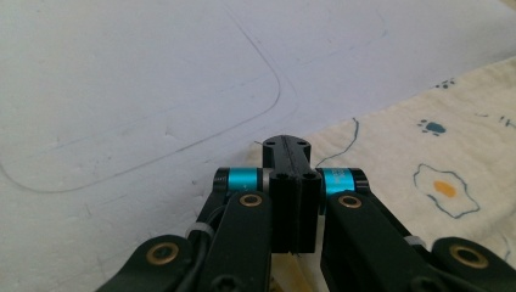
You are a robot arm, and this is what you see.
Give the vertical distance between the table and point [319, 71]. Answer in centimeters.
around 0.0 cm
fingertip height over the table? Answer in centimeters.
around 2.0 cm
